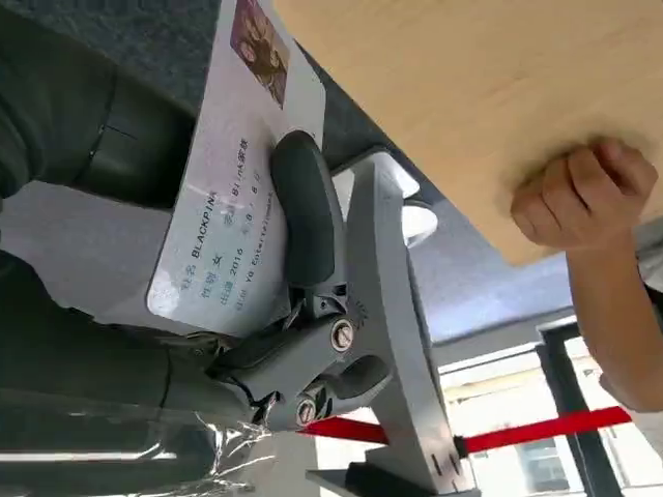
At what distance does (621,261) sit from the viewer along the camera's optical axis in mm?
408

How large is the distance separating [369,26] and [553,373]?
3.46m

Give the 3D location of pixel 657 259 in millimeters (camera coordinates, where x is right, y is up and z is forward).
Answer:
(569, -19, 800)

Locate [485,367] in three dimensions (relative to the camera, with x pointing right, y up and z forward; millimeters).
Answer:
(1164, -902, 3437)

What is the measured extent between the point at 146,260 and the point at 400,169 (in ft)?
3.76

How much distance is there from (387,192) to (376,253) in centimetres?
28.3

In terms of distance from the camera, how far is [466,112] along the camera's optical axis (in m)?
0.32

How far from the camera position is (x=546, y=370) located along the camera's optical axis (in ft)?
10.56

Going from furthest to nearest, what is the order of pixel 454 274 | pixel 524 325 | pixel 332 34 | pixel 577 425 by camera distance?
pixel 524 325 → pixel 454 274 → pixel 577 425 → pixel 332 34

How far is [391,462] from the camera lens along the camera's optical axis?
1.07 metres

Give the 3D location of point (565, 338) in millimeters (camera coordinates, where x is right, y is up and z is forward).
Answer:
(1674, -644, 3266)

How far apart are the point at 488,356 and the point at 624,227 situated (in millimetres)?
3200

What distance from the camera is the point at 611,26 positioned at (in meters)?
0.27

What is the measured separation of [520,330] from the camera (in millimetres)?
3302

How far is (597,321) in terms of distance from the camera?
1.490 ft

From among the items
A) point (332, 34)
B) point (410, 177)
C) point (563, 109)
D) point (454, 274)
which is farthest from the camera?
point (454, 274)

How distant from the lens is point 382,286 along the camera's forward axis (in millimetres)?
1274

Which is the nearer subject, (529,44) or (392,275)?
(529,44)

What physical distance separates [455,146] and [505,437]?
1.24 metres

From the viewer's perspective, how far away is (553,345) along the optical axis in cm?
327.5

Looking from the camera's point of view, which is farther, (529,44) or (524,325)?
(524,325)

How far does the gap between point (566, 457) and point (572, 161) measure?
313.7 cm

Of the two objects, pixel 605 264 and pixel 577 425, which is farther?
pixel 577 425
